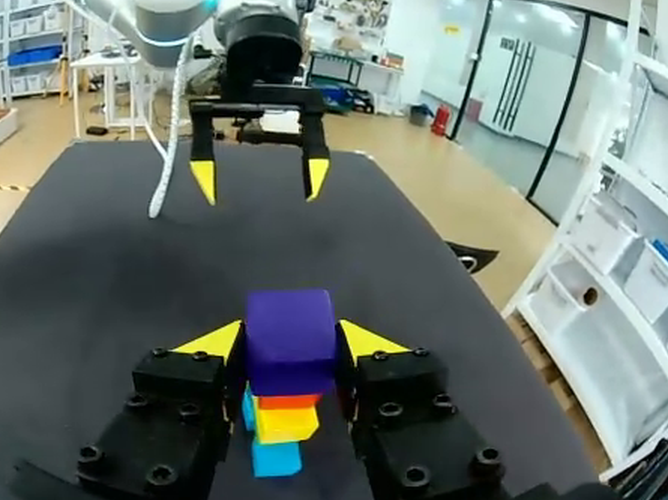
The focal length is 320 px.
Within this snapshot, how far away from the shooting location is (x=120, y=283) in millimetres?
285

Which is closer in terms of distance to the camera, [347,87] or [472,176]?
[472,176]

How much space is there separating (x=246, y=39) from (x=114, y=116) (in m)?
3.05

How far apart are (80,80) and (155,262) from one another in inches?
172.54

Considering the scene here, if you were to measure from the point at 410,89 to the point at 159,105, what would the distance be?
3.81 m

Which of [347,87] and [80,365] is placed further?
[347,87]

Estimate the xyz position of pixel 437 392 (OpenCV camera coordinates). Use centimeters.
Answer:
(2.7, 3.7, 7.2)

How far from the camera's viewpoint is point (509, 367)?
0.33 m

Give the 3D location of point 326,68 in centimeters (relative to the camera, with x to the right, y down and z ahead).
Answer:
(-6.0, -250.9, 389.4)

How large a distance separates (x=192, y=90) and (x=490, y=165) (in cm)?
405.1

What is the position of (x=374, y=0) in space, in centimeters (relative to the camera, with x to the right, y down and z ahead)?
(70.3, -358.0, 355.4)

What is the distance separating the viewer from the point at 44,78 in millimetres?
2405

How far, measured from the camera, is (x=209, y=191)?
0.25 m

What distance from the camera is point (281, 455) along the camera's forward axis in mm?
184

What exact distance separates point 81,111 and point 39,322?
3.60 meters

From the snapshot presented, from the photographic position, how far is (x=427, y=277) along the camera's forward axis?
429mm

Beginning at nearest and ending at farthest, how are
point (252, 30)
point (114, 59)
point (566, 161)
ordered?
point (252, 30), point (114, 59), point (566, 161)

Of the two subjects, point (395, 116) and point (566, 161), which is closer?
point (566, 161)

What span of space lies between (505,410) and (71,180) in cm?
68.4

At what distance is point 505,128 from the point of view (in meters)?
3.46

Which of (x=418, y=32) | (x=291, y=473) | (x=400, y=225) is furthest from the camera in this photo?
(x=418, y=32)

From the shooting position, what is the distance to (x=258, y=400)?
150mm

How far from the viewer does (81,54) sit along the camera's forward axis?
253.5 centimetres
